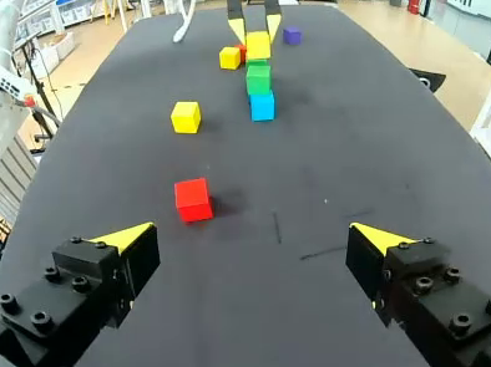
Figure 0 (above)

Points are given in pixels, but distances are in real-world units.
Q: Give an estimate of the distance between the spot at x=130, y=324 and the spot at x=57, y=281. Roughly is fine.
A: Estimated: 18 cm.
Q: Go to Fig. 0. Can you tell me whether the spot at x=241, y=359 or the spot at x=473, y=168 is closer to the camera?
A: The spot at x=241, y=359, I think.
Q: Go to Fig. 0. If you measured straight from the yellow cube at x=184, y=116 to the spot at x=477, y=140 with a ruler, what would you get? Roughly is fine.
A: Straight line: 170 cm.
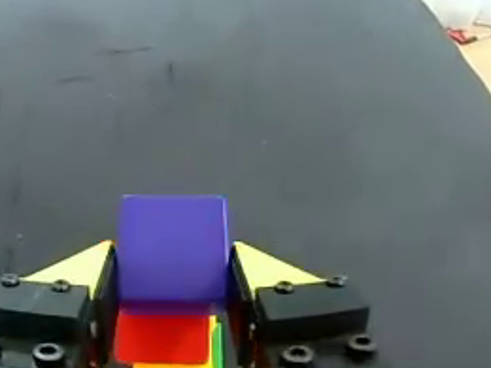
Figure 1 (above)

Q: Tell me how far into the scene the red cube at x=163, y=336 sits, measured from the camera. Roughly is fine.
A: I'd say 14 cm.
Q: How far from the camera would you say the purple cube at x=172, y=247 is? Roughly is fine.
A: Around 10 cm.
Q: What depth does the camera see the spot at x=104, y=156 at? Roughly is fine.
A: About 29 cm.
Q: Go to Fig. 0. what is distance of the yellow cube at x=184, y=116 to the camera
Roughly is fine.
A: 32 cm or so.
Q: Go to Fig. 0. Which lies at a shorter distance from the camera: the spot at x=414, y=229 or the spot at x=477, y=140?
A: The spot at x=414, y=229 is closer.
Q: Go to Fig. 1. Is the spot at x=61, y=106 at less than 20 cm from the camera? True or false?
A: false
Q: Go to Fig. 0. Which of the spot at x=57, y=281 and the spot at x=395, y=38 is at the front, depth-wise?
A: The spot at x=57, y=281.
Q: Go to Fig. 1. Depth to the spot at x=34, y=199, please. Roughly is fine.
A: Close to 26 cm.
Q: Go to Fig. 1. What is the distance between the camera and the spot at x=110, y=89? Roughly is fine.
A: The depth is 33 cm.
